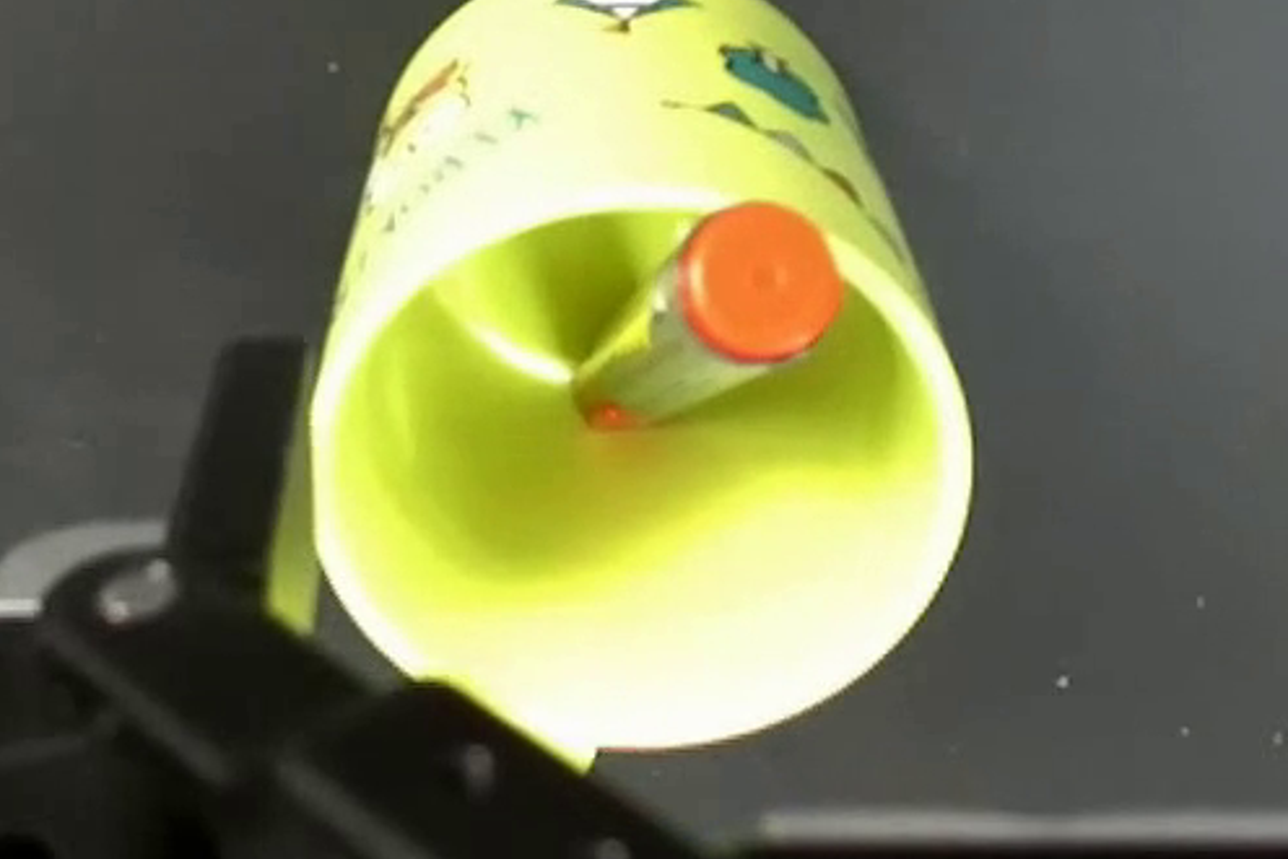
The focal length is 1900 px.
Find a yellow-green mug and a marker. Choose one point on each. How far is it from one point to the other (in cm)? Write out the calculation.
Yellow-green mug: at (647, 582), depth ≈ 29.0 cm
Marker: at (730, 315), depth ≈ 21.3 cm
Gap in the image plane ≈ 4.6 cm
Depth gap = 29.0 - 21.3 = 7.7 cm
Distance = √(gap in the image plane² + depth gap²) = √(4.6² + 7.7²) = 9.0 cm
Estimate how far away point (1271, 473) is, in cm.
36.0
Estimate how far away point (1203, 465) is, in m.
0.361
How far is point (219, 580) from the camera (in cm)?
12.0
